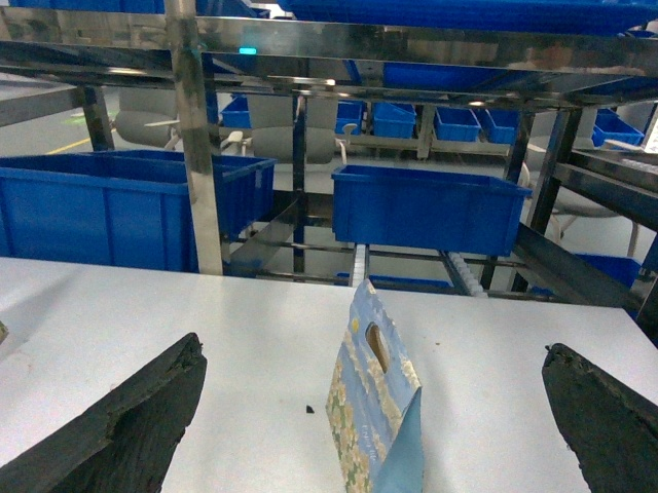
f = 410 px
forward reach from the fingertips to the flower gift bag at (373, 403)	13.5 cm
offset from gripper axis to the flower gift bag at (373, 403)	right by 1.7 cm, then down by 18.1 cm
